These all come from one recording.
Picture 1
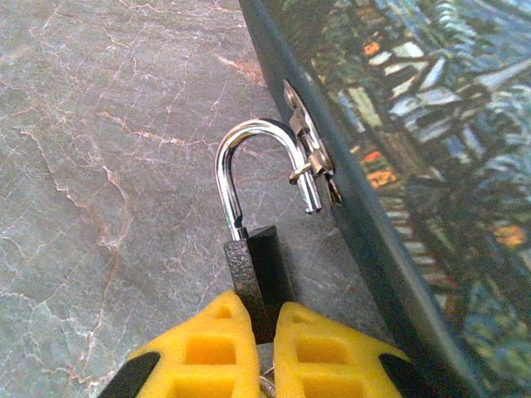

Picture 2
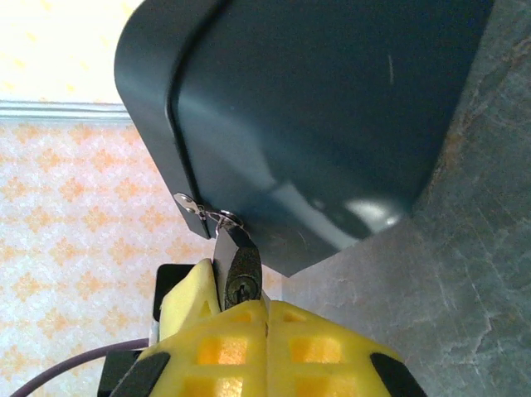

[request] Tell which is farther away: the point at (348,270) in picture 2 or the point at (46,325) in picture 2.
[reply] point at (46,325) in picture 2
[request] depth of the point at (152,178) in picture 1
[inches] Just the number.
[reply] 5.8
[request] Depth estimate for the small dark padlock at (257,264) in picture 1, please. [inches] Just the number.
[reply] 3.5
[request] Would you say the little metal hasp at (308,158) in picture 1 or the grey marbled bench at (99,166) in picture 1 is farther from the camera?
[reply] grey marbled bench
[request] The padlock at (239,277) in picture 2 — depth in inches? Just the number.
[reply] 4.6
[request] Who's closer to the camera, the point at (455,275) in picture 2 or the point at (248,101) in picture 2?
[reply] point at (248,101) in picture 2
